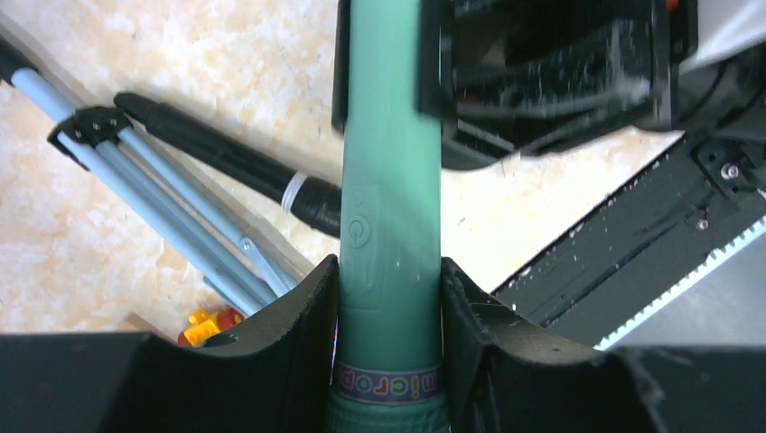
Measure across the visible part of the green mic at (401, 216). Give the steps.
True size ≈ 3.1 cm
Edges: (341, 216), (440, 216)
Size in the image = 440 - 341 = 99 px
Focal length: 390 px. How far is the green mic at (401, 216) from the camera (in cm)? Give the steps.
Distance from the camera = focal length × true size / size in the image = 390 × 3.1 / 99 = 12.2 cm
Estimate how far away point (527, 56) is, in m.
0.151
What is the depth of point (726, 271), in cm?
39.0
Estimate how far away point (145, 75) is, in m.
0.341
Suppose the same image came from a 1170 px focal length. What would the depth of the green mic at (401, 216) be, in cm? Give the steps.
Distance from the camera = focal length × true size / size in the image = 1170 × 3.1 / 99 = 36.6 cm
